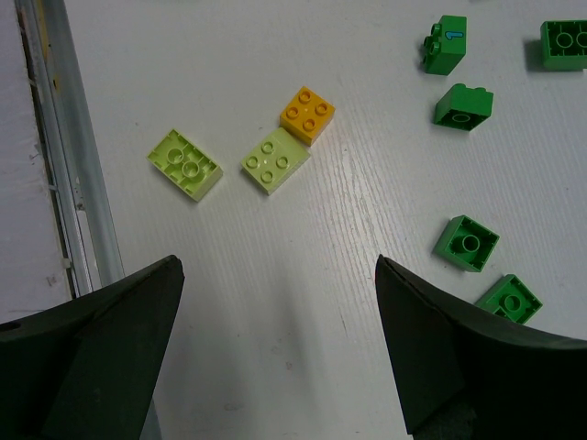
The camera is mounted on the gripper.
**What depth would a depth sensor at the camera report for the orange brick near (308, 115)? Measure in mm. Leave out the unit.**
280

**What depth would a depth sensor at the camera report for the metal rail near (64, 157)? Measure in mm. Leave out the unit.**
308

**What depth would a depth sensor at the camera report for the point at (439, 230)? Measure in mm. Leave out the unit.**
289

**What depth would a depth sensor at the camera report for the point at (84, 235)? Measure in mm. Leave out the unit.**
301

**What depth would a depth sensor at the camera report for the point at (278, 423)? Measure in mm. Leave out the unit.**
271

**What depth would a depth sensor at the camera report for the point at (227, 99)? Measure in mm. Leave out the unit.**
299

